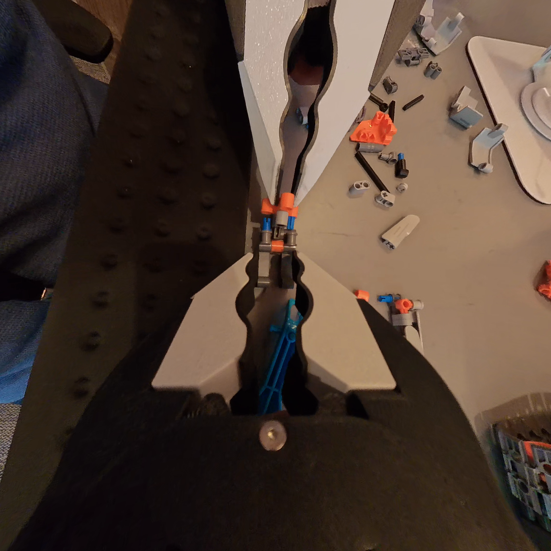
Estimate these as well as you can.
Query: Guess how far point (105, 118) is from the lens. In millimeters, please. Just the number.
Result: 146
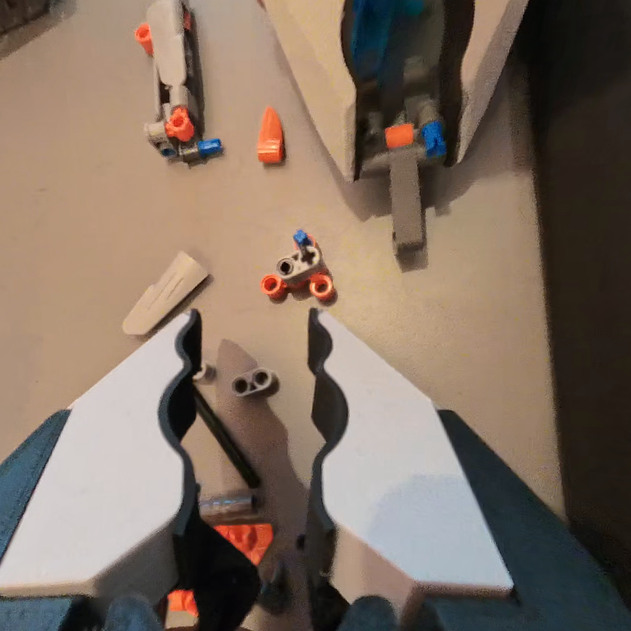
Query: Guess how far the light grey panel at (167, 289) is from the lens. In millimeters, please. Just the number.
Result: 169
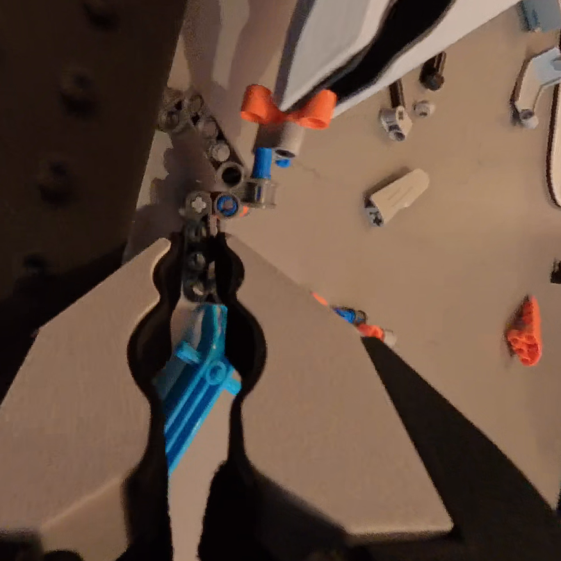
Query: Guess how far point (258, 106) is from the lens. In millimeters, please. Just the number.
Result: 142
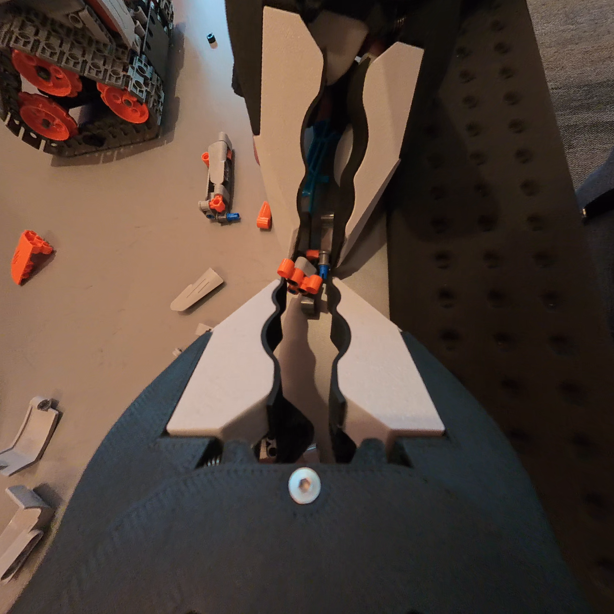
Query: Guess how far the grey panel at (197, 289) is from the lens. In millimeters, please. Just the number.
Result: 176
